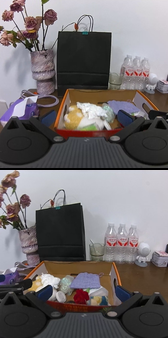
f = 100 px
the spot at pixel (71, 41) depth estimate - 41.8 cm
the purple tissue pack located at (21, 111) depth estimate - 22.5 cm
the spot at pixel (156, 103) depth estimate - 43.0 cm
